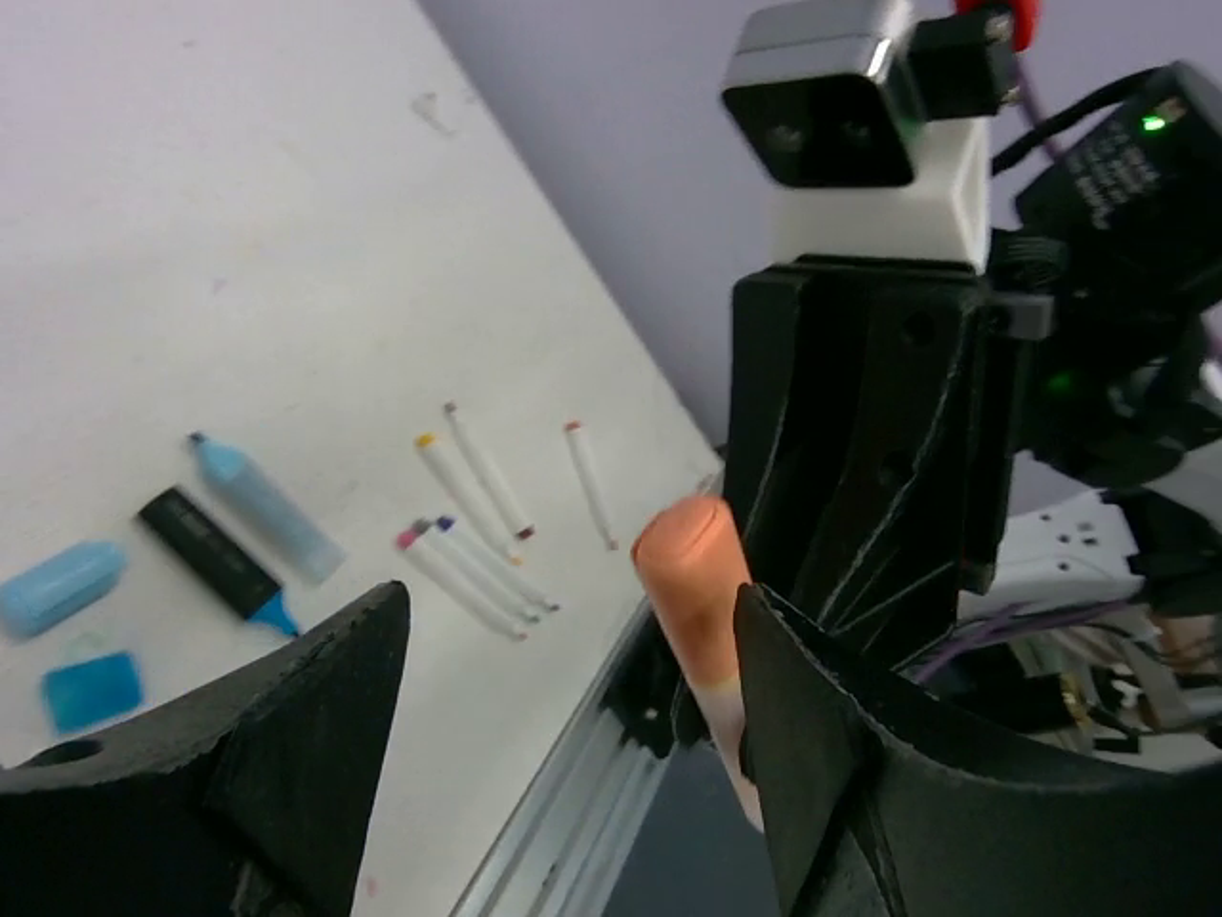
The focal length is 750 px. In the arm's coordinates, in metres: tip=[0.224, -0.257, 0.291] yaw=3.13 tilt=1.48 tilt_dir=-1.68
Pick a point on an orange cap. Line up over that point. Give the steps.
Orange cap: pixel (692, 583)
Where the gripper would land: (581, 587)
Offset right in the picture: about 0.009 m
Offset up in the picture: about -0.003 m
Picture right, in the arm's axes = (cos(yaw), sin(yaw)) = (cos(3.13), sin(3.13)) = (-1.000, 0.012)
Picture up, in the arm's axes = (-sin(yaw), cos(yaw)) = (-0.012, -1.000)
Move = offset right * picture right + offset up * picture up = 0.009 * (-1.000, 0.012) + (-0.003) * (-0.012, -1.000) = (-0.009, 0.003) m
Target = tip + move = (0.224, -0.257) + (-0.009, 0.003) = (0.215, -0.254) m
Distance to move = sqrt((-0.009)^2 + 0.003^2) = 0.009 m
Lined up to begin with (within 0.02 m)? 0.009 < 0.02, so yes
